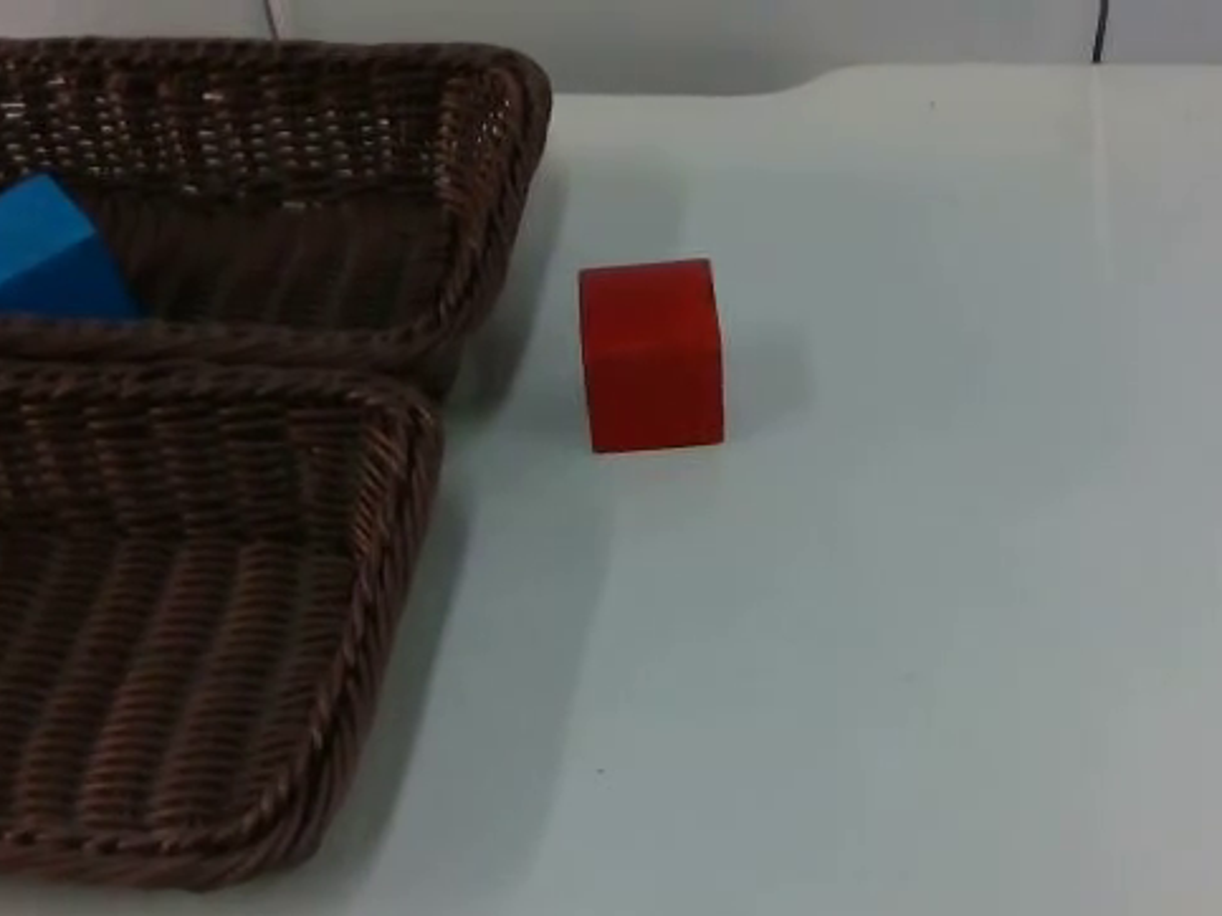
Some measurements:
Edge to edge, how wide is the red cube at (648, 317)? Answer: 0.048 m.
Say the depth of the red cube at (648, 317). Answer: 0.549 m.
